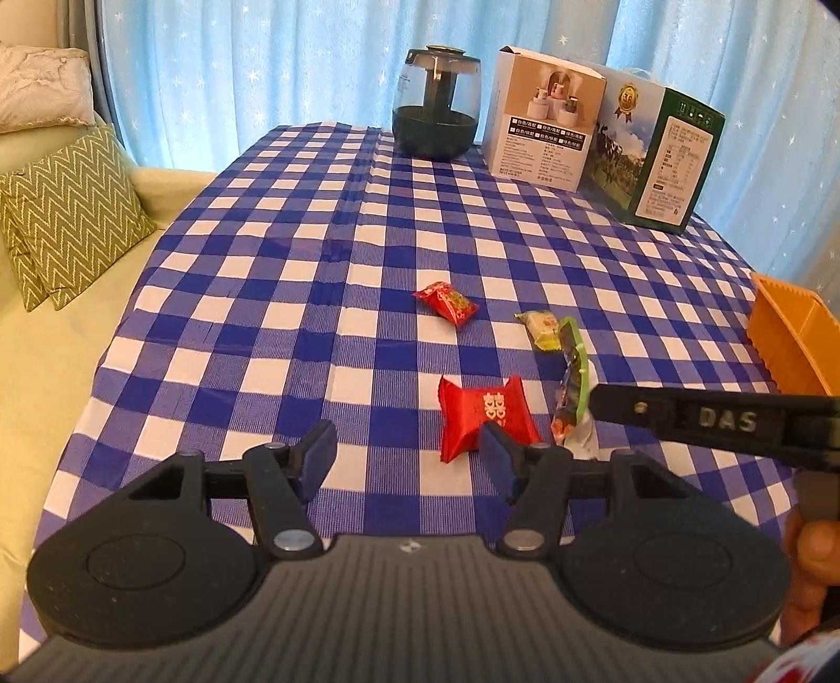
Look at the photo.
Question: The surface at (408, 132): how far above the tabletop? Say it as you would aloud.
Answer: Three centimetres.

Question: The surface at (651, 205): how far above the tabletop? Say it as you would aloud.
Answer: Four centimetres.

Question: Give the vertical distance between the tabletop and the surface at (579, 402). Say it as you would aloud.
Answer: Three centimetres.

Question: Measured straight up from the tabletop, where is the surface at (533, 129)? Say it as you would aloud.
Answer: Eight centimetres.

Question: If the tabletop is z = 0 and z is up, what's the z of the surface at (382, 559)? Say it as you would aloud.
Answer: Thirteen centimetres.

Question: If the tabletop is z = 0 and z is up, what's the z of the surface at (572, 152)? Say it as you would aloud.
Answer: Six centimetres.

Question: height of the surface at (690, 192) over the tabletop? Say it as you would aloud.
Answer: Eight centimetres.

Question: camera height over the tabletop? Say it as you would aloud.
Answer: Nineteen centimetres.

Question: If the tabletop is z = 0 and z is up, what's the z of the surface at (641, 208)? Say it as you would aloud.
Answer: Three centimetres.

